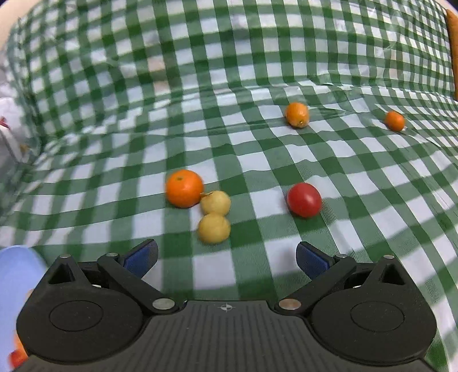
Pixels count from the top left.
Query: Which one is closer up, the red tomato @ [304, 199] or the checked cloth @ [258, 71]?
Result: The nearer one is the red tomato.
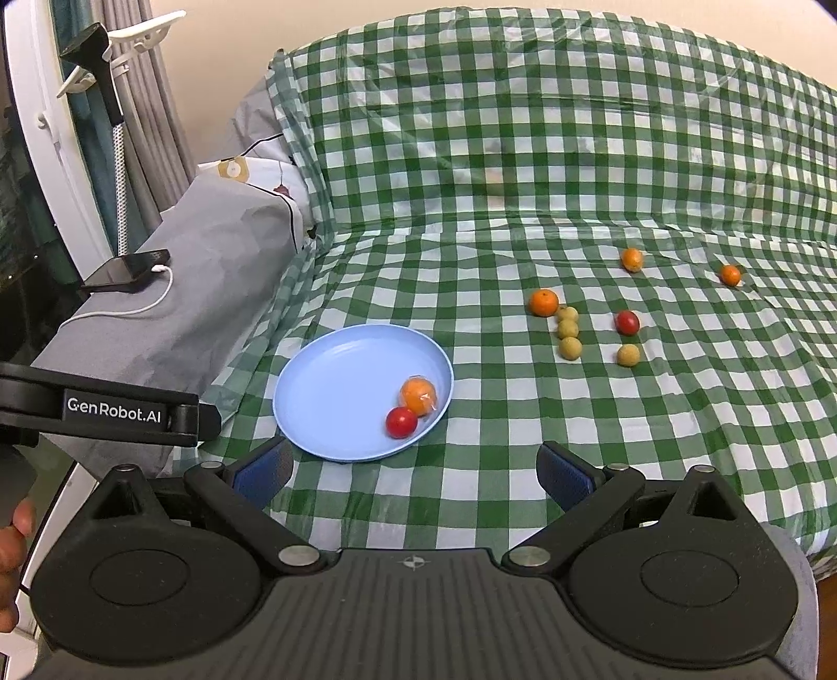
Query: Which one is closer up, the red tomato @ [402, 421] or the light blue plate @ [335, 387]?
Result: The nearer one is the red tomato.
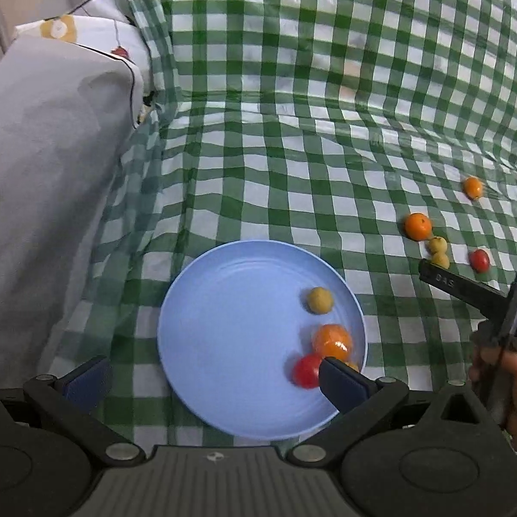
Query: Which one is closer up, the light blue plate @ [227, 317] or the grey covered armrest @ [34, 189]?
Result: The nearer one is the grey covered armrest.
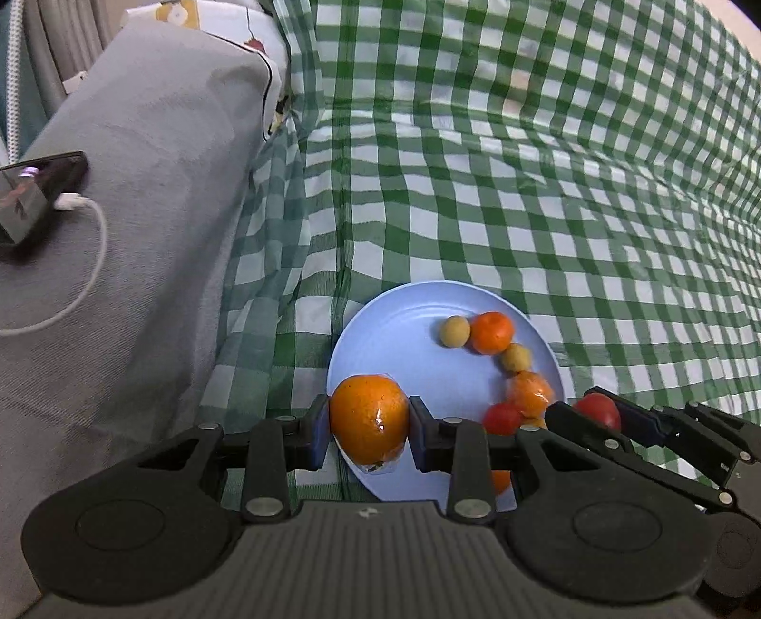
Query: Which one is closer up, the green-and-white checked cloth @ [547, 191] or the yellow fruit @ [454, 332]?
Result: The nearer one is the yellow fruit.
